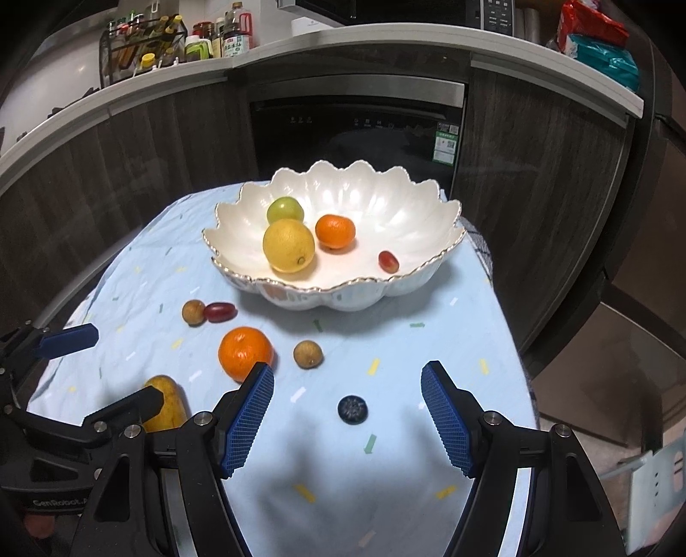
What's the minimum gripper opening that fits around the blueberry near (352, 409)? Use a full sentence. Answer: The blueberry near (352, 409) is roughly 2.1 cm across.
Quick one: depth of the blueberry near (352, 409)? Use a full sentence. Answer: The camera is separated from the blueberry near (352, 409) by 17.3 cm.
